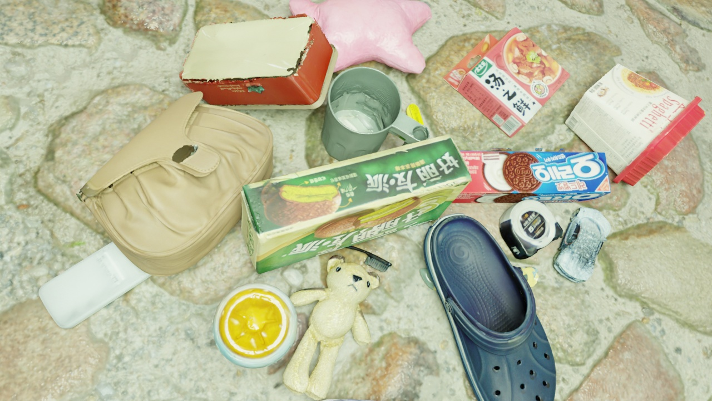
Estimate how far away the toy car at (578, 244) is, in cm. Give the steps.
Opposite edges: (596, 209), (567, 278)
Real span ≈ 9.6 cm
Span in the image = √((596 - 567)² + (278 - 209)²) = 75 px
Focal length ≈ 510 px
Distance from the camera = focal length × real span / span in the image = 510 × 9.6 / 75 = 65.3 cm
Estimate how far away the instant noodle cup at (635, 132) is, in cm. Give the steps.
Opposite edges: (614, 179), (701, 99)
Real span ≈ 15.6 cm
Span in the image = √((701 - 614)² + (179 - 99)²) = 118 px
Distance from the camera = focal length × real span / span in the image = 510 × 15.6 / 118 = 67.4 cm
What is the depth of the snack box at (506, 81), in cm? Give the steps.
Opposite edges: (474, 47), (540, 108)
Real span ≈ 12.3 cm
Span in the image = √((540 - 474)² + (108 - 47)²) = 90 px
Distance from the camera = focal length × real span / span in the image = 510 × 12.3 / 90 = 69.7 cm
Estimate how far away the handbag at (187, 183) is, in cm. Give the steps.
Opposite edges: (119, 250), (260, 120)
Real span ≈ 20.6 cm
Span in the image = √((260 - 119)² + (250 - 120)²) = 192 px
Distance from the camera = focal length × real span / span in the image = 510 × 20.6 / 192 = 54.7 cm
